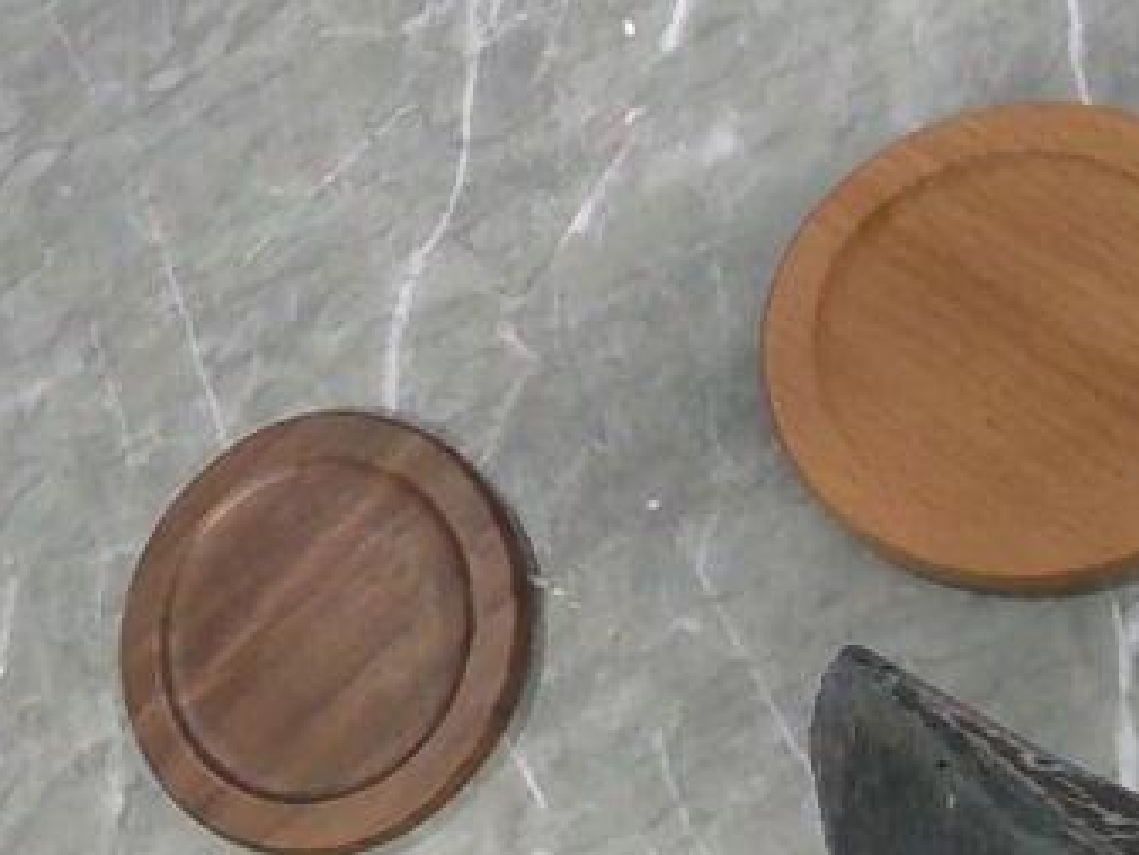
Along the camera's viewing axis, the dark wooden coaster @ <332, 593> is 29 cm out.
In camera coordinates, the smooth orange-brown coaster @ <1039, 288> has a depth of 26 cm.
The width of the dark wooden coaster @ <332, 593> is 9 cm.
